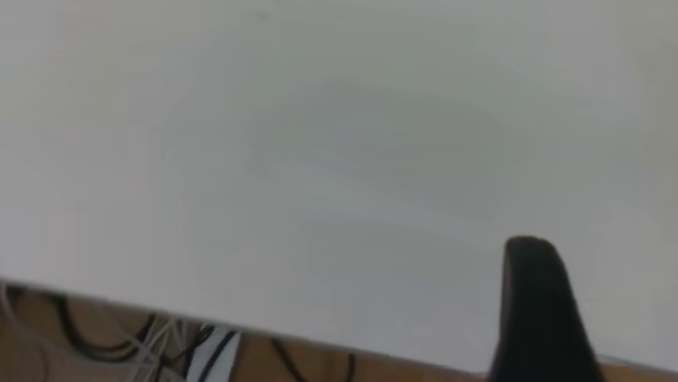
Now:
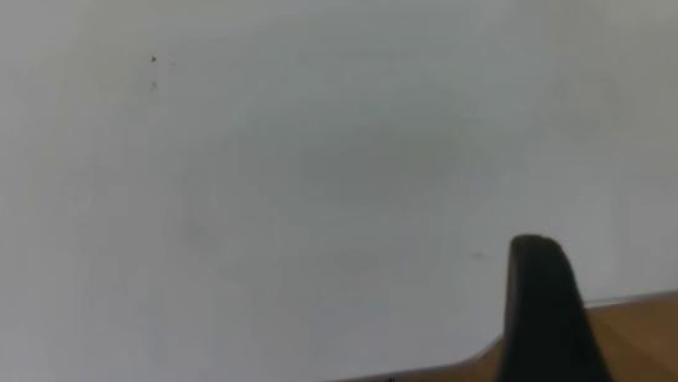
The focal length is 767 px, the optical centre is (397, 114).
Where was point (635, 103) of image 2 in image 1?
out of view
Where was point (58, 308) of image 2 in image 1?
[115, 191]
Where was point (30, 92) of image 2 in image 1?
out of view
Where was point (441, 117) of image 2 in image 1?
[527, 134]
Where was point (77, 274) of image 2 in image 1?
[142, 166]
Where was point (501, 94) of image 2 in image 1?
[591, 132]
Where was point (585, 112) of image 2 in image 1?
[668, 176]
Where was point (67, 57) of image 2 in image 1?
out of view
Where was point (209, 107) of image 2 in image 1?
[310, 52]
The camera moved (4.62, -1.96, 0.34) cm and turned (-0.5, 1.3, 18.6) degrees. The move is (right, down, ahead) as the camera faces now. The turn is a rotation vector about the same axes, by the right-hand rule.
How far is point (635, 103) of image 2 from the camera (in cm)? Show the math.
Same point in image 1: out of view, so can't triangulate
Estimated depth ≈ 52.3 cm
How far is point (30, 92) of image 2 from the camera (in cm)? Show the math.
Same point in image 1: out of view, so can't triangulate
Estimated depth ≈ 55.5 cm
